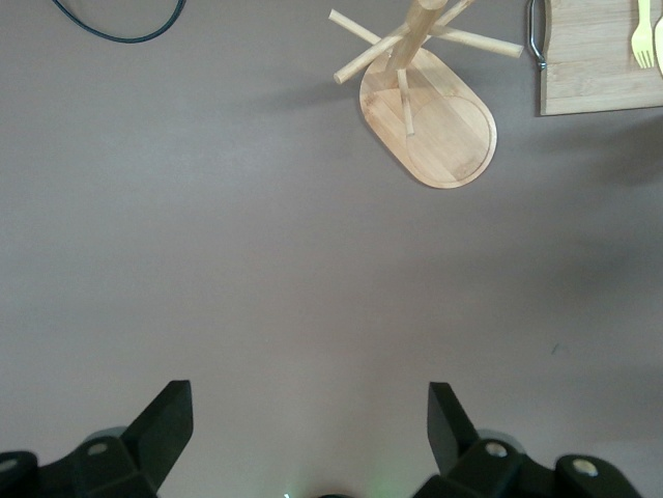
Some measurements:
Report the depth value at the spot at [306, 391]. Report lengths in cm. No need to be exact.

~67 cm

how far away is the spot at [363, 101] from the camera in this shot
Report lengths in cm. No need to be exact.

~56 cm

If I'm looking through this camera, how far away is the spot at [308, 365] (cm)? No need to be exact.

~66 cm

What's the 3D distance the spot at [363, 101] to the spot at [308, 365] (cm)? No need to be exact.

~42 cm

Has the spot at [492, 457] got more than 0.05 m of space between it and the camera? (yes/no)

Yes

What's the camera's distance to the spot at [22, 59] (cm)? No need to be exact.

~58 cm

